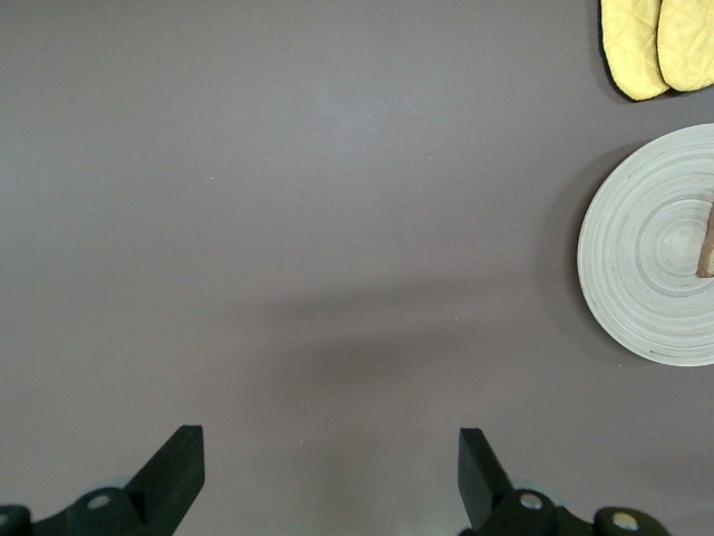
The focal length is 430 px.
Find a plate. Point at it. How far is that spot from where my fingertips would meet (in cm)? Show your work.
Where the fingertips would meet: pixel (333, 436), depth ≈ 16.4 cm
Plate: pixel (643, 231), depth ≈ 53.5 cm
Forward = object depth − fingertip depth = 53.5 − 16.4 = 37.1 cm
Right of the fingertips ≈ 36.3 cm
Down from the fingertips ≈ -11.4 cm
Straight-line distance = √(forward² + right² + down²) = √(37.1² + 36.3² + (-11.4)²) = 53.1 cm
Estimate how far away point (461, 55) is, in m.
0.519
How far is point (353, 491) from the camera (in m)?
0.620
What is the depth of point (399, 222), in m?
0.552
